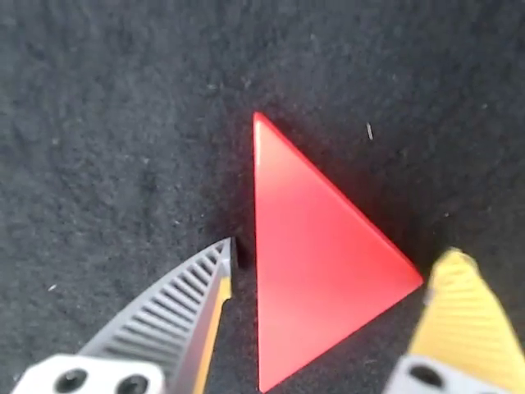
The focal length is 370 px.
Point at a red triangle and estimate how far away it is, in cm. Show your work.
Location: (330, 272)
Endpoints: (257, 252), (397, 249)
Apparent span = √((397 − 257)² + (252 − 249)²) = 140 px
True span ≈ 4.2 cm
Depth = focal length × true span / apparent span = 370 × 4.2 / 140 = 11.1 cm
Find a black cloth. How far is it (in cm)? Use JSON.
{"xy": [130, 98], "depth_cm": 10.1}
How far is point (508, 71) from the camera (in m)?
0.096
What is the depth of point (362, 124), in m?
0.102
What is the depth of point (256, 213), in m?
0.111
